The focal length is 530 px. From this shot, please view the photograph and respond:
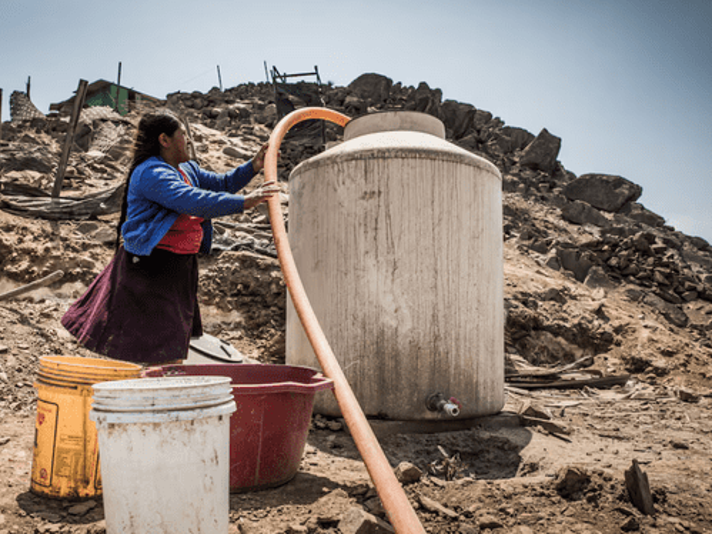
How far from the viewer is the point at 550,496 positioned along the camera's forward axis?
217 cm

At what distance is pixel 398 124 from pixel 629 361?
507 cm

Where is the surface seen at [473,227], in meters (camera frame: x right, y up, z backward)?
(0.70, 0.24, -3.21)

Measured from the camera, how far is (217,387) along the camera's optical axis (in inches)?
58.2

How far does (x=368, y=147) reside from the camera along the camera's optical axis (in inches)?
125

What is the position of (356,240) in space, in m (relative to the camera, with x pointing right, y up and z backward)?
(0.00, 0.15, -3.12)

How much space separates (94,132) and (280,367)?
560 inches

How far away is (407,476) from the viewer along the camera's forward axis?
7.32ft

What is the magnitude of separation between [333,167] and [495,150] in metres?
17.1

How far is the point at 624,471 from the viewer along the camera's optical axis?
235cm

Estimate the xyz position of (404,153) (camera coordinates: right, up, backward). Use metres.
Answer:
(0.28, 0.66, -3.12)

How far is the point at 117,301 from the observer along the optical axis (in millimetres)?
2415

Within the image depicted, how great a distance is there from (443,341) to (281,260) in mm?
1077

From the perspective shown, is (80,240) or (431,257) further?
(80,240)

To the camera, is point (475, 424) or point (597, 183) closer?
point (475, 424)

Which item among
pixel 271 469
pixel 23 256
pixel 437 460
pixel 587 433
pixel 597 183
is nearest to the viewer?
pixel 271 469

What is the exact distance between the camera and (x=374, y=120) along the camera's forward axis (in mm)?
3719

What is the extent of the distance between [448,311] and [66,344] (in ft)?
11.7

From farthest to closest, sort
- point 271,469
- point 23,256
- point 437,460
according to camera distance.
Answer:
1. point 23,256
2. point 437,460
3. point 271,469

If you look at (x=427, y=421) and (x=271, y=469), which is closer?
(x=271, y=469)

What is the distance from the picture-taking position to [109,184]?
8813 mm

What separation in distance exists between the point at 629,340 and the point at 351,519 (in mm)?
6941

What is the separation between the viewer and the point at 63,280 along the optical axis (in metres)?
5.78
